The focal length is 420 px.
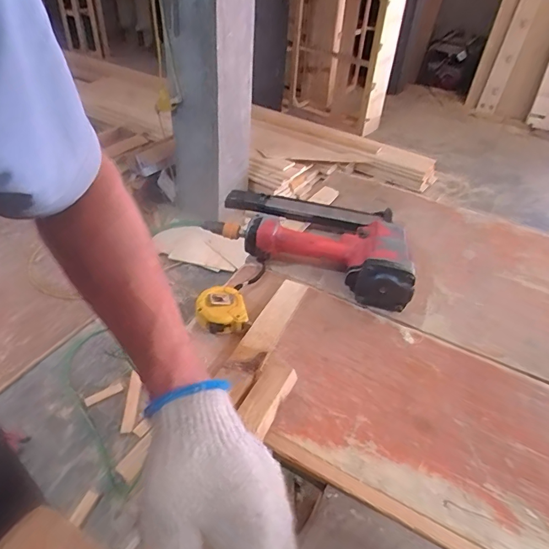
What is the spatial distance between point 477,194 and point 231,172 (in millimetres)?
1402

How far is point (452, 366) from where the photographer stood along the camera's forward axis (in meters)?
0.561

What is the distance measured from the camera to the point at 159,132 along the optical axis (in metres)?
2.102

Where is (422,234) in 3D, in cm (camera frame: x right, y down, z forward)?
(26.8, -7.2, 76.9)

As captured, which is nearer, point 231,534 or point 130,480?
point 231,534

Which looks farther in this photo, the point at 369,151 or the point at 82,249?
the point at 369,151

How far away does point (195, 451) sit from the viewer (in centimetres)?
26.4

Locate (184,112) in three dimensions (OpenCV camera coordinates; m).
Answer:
(-0.414, -0.746, 1.952)

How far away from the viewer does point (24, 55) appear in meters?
0.236

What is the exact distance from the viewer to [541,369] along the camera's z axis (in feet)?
1.851

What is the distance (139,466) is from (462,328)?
3.357ft

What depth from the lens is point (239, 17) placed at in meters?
1.854

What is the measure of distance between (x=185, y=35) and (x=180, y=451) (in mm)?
1843

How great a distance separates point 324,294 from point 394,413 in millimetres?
212

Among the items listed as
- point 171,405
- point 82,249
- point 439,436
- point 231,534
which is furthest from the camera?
point 439,436

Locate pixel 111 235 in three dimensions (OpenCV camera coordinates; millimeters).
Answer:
(-135, -32, 351)

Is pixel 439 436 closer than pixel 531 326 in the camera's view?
Yes

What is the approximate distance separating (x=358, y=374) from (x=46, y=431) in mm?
1215

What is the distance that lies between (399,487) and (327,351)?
181mm

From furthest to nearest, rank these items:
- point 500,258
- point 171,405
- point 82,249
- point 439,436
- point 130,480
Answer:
point 130,480
point 500,258
point 439,436
point 82,249
point 171,405

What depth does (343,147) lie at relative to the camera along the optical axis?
230.4cm

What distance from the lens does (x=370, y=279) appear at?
1.991 ft

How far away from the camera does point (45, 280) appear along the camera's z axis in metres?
1.646
